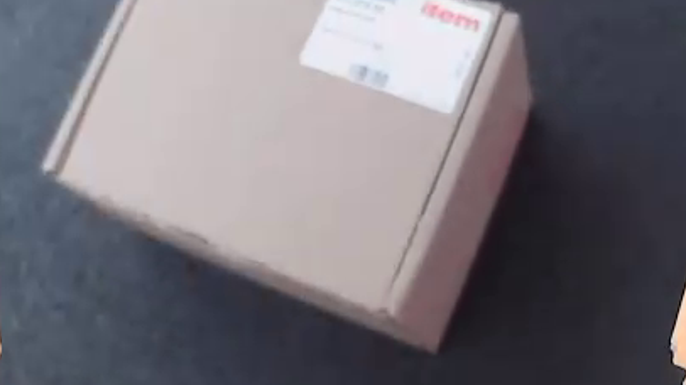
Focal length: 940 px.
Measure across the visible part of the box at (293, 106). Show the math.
Physical span ≈ 19.3 cm
Edge pixels: (106, 28), (499, 193)
Span in the image = √((499 - 106)² + (193 - 28)²) = 426 px
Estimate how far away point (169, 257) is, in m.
0.465
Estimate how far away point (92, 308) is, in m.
0.467
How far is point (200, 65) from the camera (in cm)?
39.2
